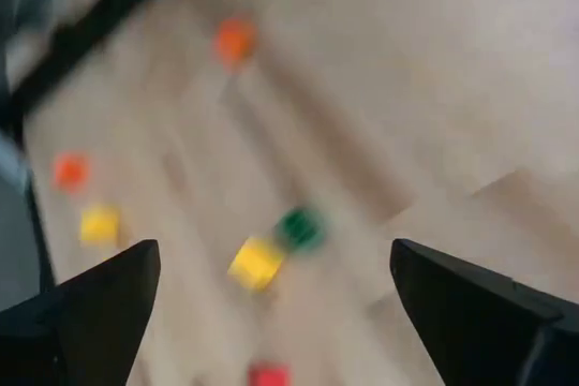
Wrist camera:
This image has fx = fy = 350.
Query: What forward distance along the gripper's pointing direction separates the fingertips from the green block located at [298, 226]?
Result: Estimated 18.5 cm.
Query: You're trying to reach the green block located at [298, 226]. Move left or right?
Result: I'd say right.
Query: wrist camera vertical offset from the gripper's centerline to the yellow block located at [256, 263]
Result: It's 10.7 cm down.
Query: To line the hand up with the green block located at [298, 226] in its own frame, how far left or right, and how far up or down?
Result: The gripper should go 3.5 cm right and 8.1 cm down.
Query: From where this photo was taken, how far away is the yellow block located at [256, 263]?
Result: 30.3 cm or so.
